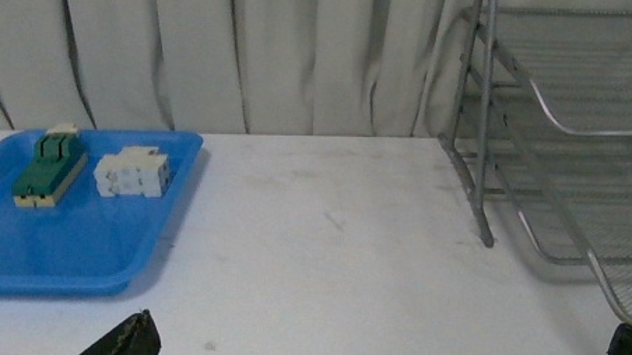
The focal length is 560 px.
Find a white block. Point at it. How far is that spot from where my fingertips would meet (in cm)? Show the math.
Where the fingertips would meet: pixel (372, 318), depth ~ 10.2 cm
White block: pixel (132, 171), depth ~ 64.5 cm
Forward = object depth - fingertip depth = 64.5 - 10.2 = 54.3 cm
Right of the fingertips ~ -23.1 cm
Down from the fingertips ~ -5.6 cm
Total distance = sqrt(forward**2 + right**2 + down**2) = sqrt(54.3**2 + (-23.1)**2 + (-5.6)**2) = 59.3 cm
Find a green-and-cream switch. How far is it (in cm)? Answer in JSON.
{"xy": [51, 165], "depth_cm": 66.2}
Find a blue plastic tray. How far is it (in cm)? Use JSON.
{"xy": [2, 236], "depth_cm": 58.8}
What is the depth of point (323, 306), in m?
0.50
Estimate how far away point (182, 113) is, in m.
0.80
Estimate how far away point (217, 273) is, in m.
0.54
